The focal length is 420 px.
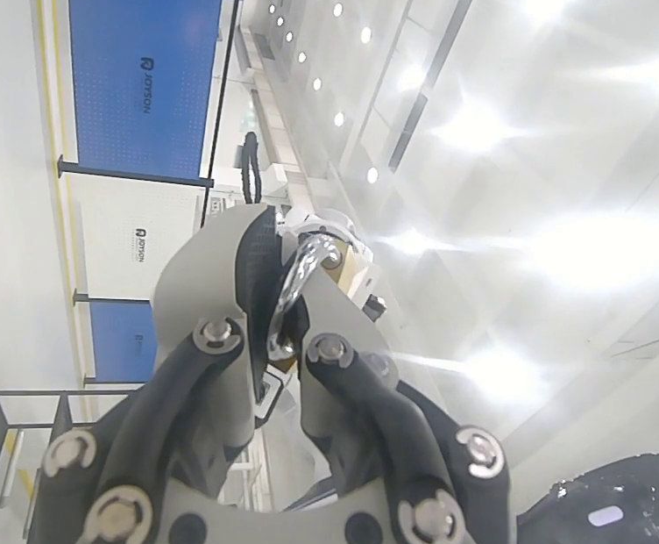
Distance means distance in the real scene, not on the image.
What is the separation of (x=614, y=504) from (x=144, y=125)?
3.193m

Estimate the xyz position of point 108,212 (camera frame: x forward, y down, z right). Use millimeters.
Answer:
(3279, -486, -1836)

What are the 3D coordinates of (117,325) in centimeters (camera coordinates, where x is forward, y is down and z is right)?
(425.7, 57.9, -223.7)

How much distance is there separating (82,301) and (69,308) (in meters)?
0.135

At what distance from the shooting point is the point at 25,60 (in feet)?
6.874

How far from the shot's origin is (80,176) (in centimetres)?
300.2

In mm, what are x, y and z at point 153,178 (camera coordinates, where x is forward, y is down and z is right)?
(3179, -743, -1399)

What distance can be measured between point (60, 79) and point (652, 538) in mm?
3347

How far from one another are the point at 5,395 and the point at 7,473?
602 millimetres

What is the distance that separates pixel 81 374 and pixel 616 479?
5376mm

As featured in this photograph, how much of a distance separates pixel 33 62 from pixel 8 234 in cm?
105.2

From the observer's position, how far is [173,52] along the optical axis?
258.7 cm

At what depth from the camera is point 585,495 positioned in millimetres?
521

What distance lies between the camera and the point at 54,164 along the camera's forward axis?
2881 mm

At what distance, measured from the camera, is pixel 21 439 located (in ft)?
8.307

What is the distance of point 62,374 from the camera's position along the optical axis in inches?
152.99

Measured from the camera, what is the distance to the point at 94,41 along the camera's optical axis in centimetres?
242.0

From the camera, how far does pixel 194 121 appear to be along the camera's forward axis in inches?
115.75
